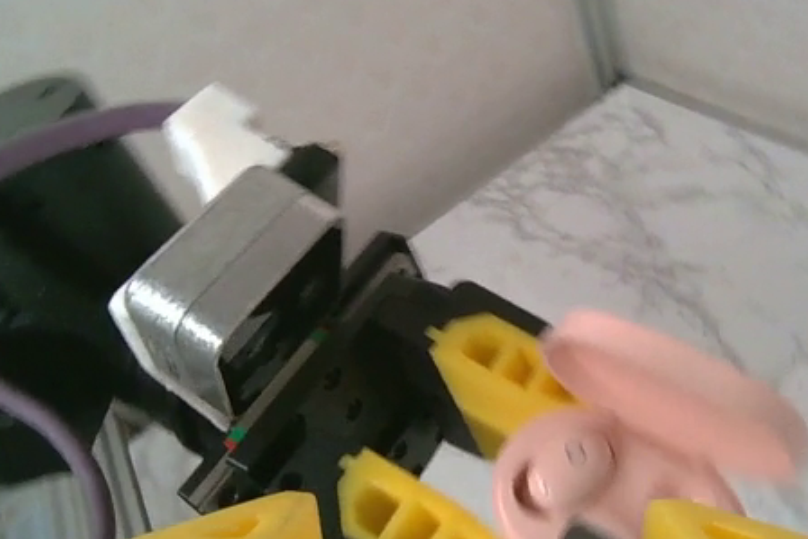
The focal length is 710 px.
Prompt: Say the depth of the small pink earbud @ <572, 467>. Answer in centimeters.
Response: Approx. 16.1 cm.

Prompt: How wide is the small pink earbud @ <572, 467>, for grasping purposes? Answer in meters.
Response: Approx. 0.021 m.

